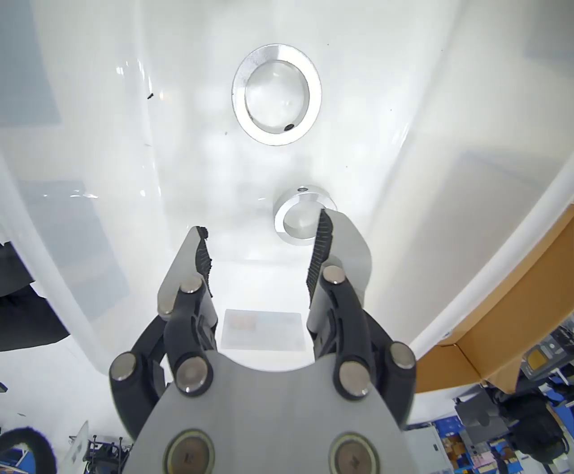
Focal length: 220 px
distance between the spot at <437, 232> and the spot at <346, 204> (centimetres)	9
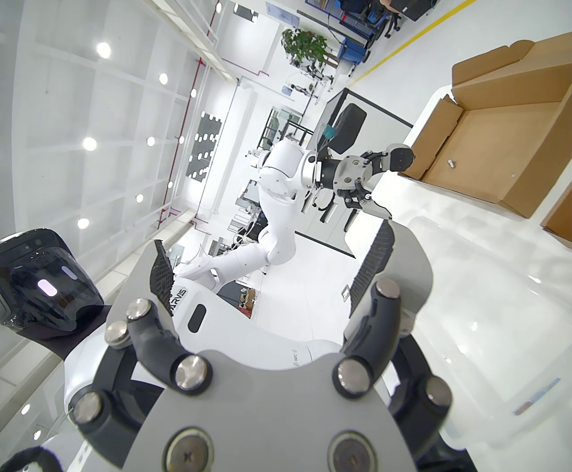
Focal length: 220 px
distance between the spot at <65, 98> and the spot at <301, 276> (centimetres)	434
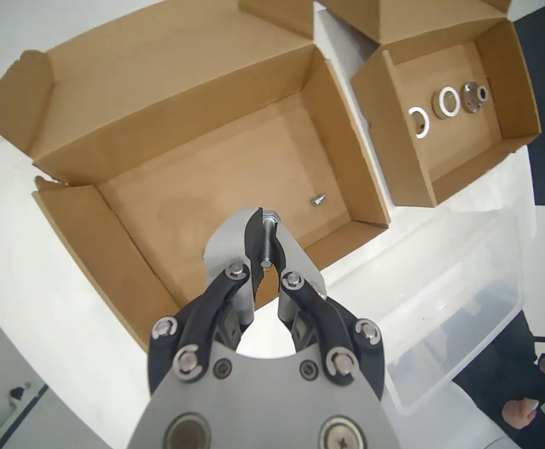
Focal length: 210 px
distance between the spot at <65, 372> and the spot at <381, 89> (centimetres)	57
